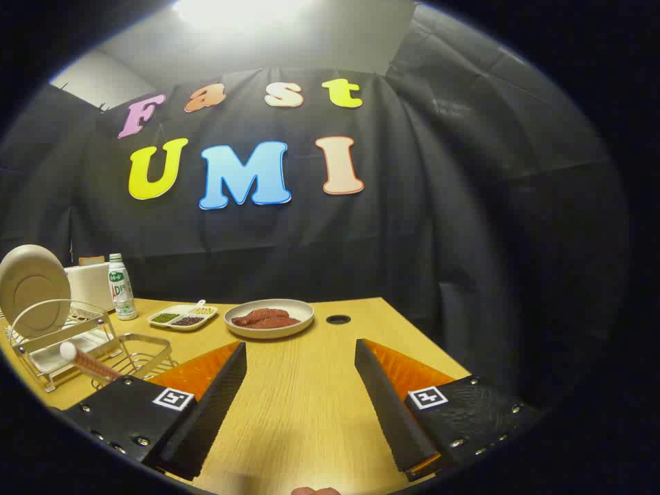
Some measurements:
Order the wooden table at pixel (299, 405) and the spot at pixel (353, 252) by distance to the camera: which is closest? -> Looking at the wooden table at pixel (299, 405) and the spot at pixel (353, 252), the camera sits closer to the wooden table at pixel (299, 405).
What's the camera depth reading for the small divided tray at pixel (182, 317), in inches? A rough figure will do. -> In this image, the depth of the small divided tray at pixel (182, 317) is roughly 17 inches.
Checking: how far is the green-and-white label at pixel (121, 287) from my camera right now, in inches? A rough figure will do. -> From the lens, the green-and-white label at pixel (121, 287) is about 15 inches away.
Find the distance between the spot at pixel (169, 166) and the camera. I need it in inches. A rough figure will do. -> The camera's distance to the spot at pixel (169, 166) comes out to 27 inches.
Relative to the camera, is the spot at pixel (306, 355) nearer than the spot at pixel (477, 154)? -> Yes.
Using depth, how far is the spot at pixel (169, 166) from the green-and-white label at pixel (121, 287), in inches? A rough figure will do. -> The distance from the spot at pixel (169, 166) to the green-and-white label at pixel (121, 287) is 24 inches.
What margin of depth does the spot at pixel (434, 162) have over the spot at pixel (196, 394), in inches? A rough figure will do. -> Depth-wise, the spot at pixel (434, 162) exceeds the spot at pixel (196, 394) by 28 inches.
